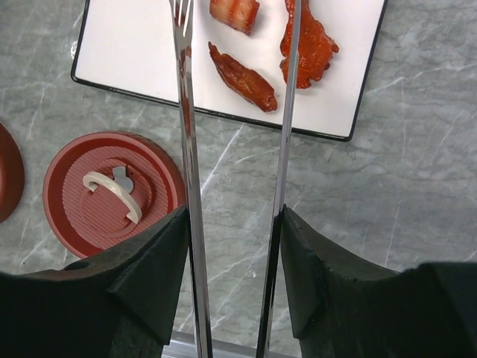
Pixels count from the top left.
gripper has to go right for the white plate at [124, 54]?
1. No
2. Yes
1
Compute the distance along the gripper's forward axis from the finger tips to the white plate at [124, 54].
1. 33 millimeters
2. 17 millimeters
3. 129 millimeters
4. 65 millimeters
3
